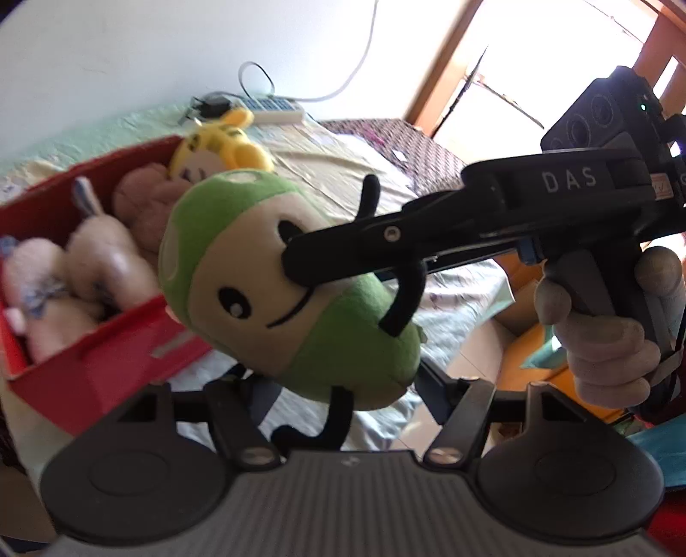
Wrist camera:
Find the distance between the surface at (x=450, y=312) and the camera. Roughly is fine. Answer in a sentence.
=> Measured from the camera, the surface at (x=450, y=312) is 461 mm away.
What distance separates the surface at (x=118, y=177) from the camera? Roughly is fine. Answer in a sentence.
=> The z-distance from the camera to the surface at (x=118, y=177) is 250 mm.
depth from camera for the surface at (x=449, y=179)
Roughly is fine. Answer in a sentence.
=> The picture puts the surface at (x=449, y=179) at a depth of 1149 mm.
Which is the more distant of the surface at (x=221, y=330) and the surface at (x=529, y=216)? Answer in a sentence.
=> Checking the surface at (x=221, y=330) against the surface at (x=529, y=216), the farther from the camera turns out to be the surface at (x=221, y=330).
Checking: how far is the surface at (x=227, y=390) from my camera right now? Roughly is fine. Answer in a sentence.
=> Seen from the camera, the surface at (x=227, y=390) lies at a depth of 88 mm.
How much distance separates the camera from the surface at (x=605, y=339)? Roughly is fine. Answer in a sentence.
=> The picture puts the surface at (x=605, y=339) at a depth of 110 mm.
